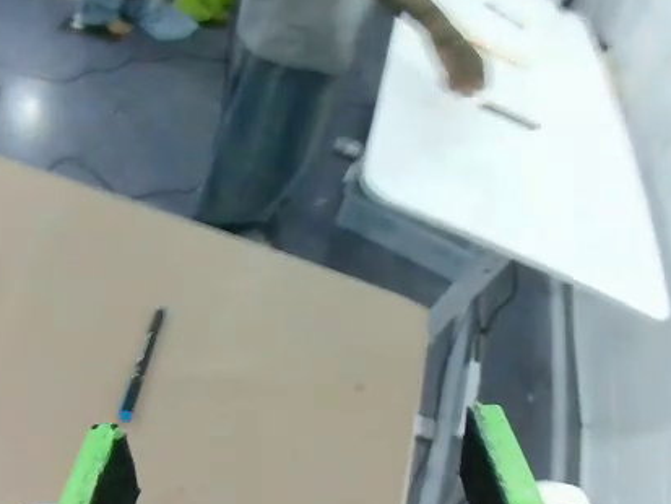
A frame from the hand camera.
Of the two, point column 421, row 251 and point column 606, row 405, which is closest to the camera?
Options: point column 606, row 405 | point column 421, row 251
point column 606, row 405
Estimate how far from the lens point column 215, row 413 is.
Options: 0.15 metres | 0.29 metres | 0.57 metres
0.57 metres
Tell me if point column 613, row 449 is beyond 3 metres from the camera.
Options: Yes | No
No
For this image, determine the depth of point column 158, row 163.
Options: 4.18 metres | 1.92 metres
1.92 metres
